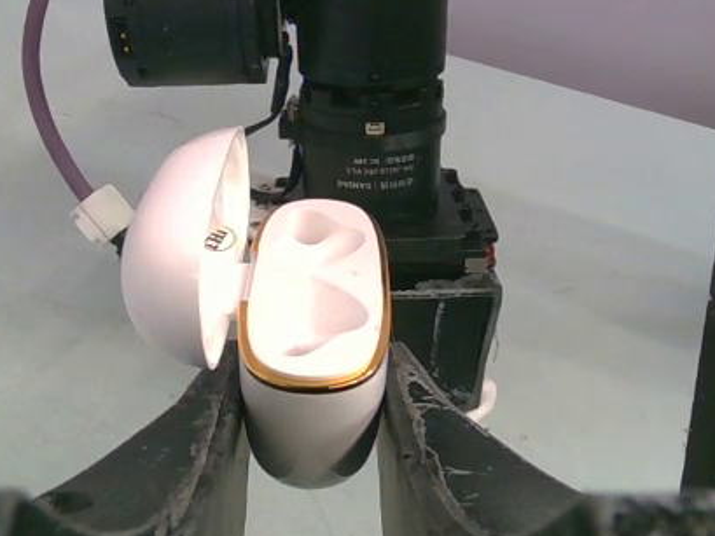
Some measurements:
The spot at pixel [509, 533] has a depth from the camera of 6.2 cm.
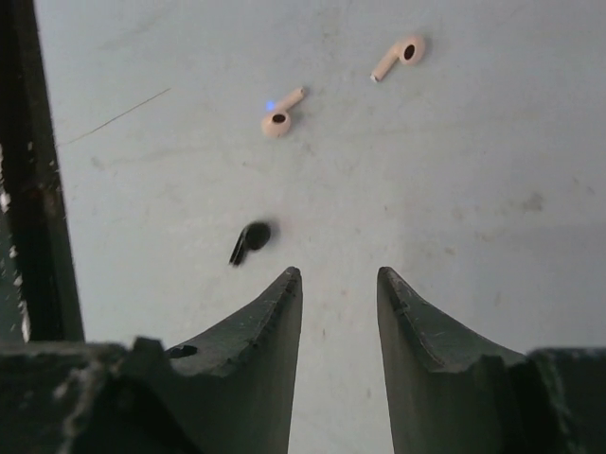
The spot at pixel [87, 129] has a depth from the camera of 24.7 cm.
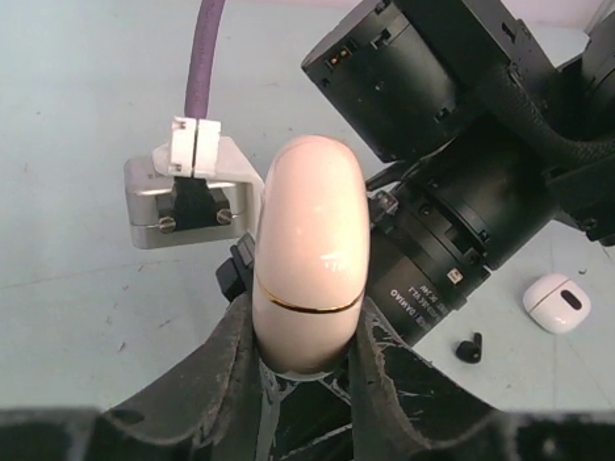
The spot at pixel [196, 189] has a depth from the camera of 18.5 cm.
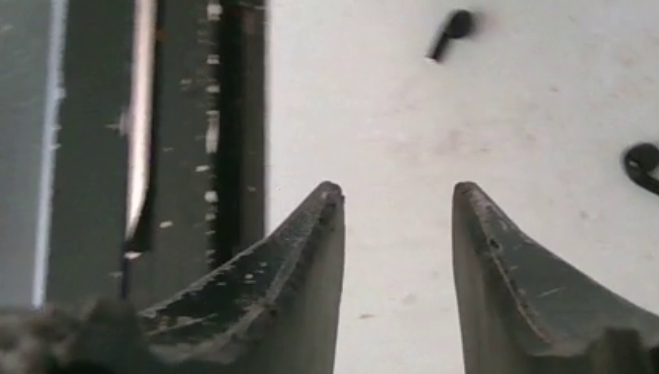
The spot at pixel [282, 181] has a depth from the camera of 37.3 cm.
